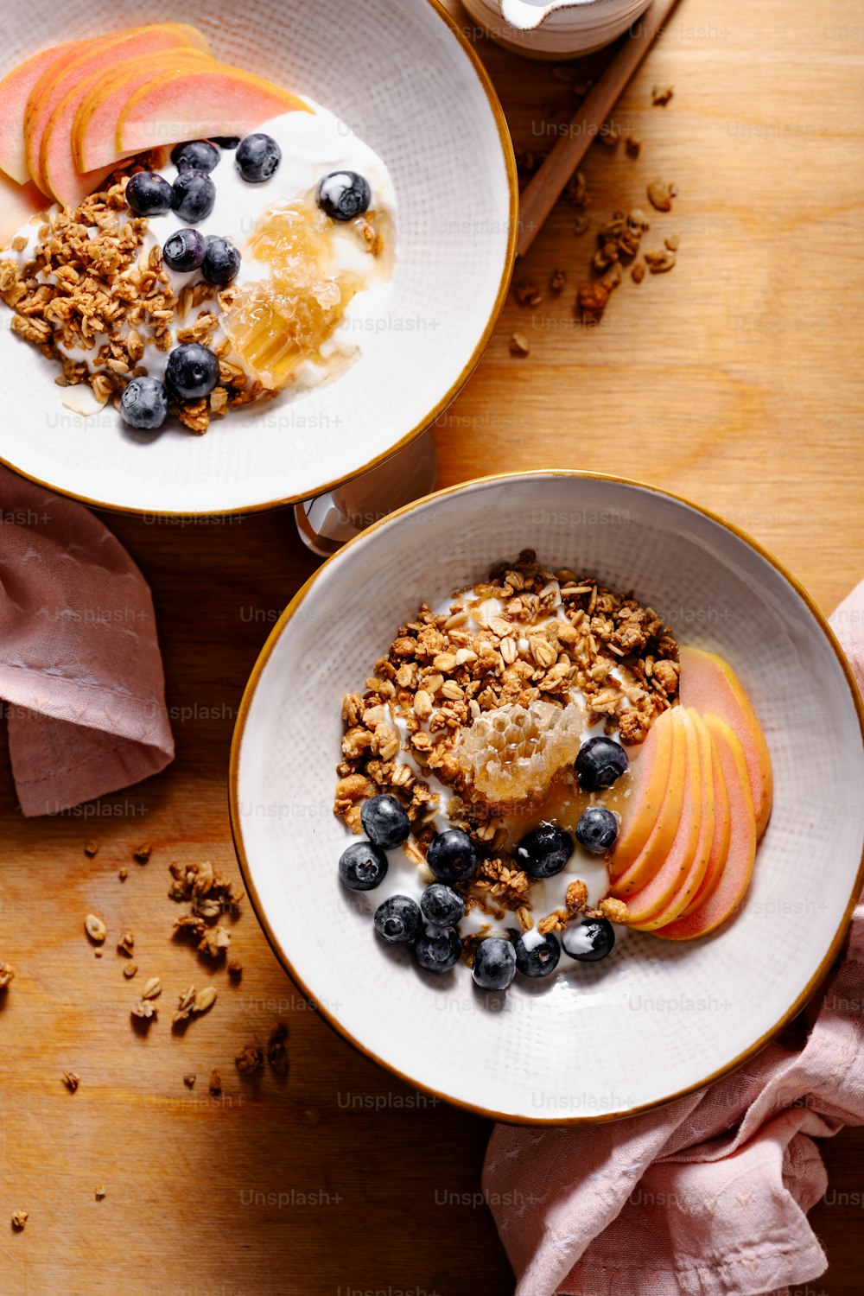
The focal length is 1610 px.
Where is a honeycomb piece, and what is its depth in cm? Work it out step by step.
Location: (288, 295)
Edges: (269, 386), (306, 205)
Span in pixels = sqrt((306 - 269)^2 + (386 - 205)^2) = 185 px
Physical span: about 5.4 cm
Depth = focal length * physical span / span in pixels = 1610 * 5.4 / 185 = 47.0 cm
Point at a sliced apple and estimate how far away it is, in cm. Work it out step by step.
Location: (739, 842)
Edges: (710, 930), (733, 731)
Span in pixels = sqrt((733 - 710)^2 + (930 - 731)^2) = 200 px
Physical span: about 5.8 cm
Depth = focal length * physical span / span in pixels = 1610 * 5.8 / 200 = 46.7 cm
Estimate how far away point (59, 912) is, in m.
0.511
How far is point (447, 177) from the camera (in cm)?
48.4
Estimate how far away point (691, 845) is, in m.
0.450
